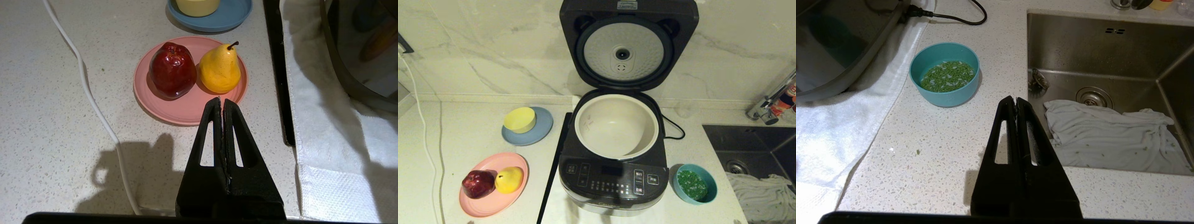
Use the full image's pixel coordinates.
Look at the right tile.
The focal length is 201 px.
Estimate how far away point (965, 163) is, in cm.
30.5
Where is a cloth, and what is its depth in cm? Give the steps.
Location: (1113, 133)
Opposite edges: (1050, 131), (1177, 141)
Span in pixels = sqrt((1177 - 1050)^2 + (141 - 131)^2) = 127 px
Actual span ≈ 36.5 cm
Depth = focal length * actual span / span in pixels = 201 * 36.5 / 127 = 57.8 cm
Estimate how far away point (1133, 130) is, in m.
0.57
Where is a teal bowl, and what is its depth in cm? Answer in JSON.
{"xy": [944, 74], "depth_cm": 36.5}
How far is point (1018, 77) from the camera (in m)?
0.39
